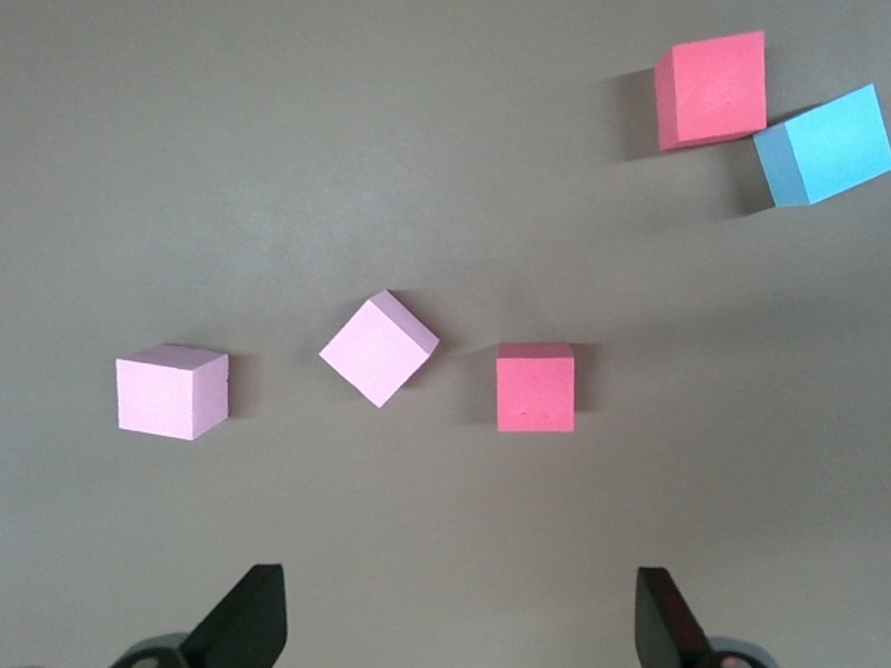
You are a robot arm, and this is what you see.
[INFO] the light blue block at pixel (825, 145) horizontal offset from tool tip: Right 23 centimeters.
[INFO] approach-axis distance from the fingertips to the light blue block at pixel (825, 145): 26 centimeters.
[INFO] wrist cam up-down from the tool axis to the light blue block at pixel (825, 145): Up 20 centimeters.
